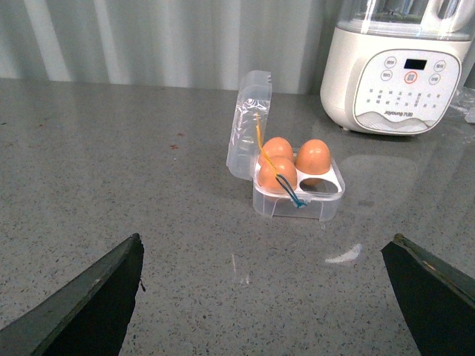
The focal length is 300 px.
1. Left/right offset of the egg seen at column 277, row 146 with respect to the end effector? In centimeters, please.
3.9 cm to the right
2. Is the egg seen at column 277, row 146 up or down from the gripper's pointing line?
down
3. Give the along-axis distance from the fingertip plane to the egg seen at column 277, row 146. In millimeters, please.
about 244 mm
